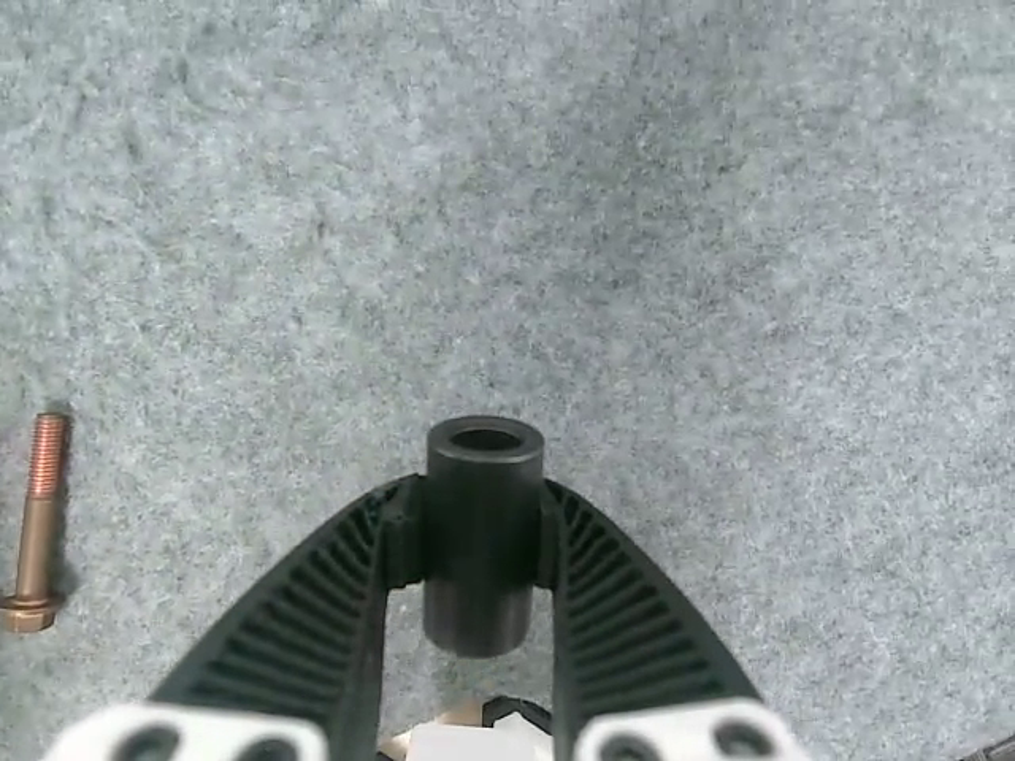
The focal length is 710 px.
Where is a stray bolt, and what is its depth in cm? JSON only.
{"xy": [37, 519], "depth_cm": 24.8}
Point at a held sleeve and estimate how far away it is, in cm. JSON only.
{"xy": [484, 478], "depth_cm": 11.6}
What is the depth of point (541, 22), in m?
0.254
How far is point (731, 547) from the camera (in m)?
0.263
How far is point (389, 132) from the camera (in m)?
0.254
